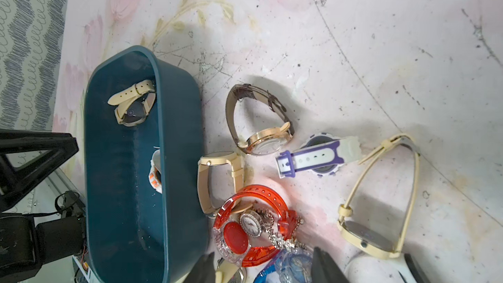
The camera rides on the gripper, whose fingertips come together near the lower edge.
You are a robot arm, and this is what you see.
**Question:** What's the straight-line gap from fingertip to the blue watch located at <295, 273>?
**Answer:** approx. 4.0 inches

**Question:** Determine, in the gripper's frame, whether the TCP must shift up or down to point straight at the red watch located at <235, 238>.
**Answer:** down

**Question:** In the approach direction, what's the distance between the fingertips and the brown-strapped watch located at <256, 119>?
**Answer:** approx. 6.1 inches

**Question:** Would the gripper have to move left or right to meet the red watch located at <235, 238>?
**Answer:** left

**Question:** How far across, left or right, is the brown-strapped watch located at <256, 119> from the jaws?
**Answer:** left: 0.3 inches

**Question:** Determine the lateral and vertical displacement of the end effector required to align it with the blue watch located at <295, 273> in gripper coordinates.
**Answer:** right: 1.0 inches and down: 3.2 inches

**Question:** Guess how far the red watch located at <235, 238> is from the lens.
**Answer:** approx. 8.1 inches

